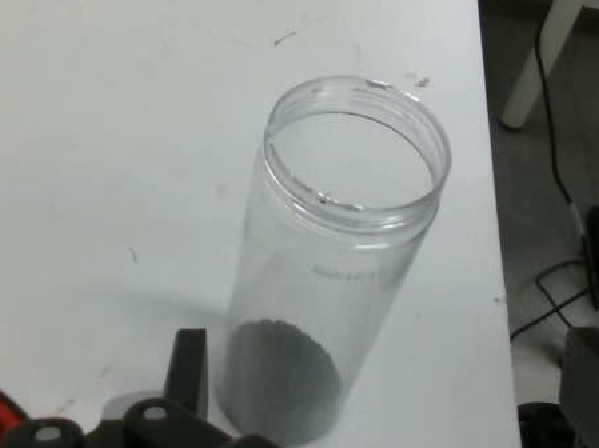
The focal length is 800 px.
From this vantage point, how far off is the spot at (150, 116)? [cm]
approx. 50.2 centimetres

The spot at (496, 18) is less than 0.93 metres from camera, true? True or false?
false

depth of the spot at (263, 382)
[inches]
approx. 13.2 inches

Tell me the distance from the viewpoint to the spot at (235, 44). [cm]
approx. 55.8 centimetres

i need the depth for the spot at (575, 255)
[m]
approx. 1.227 metres

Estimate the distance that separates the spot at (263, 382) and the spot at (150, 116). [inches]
approx. 9.0 inches

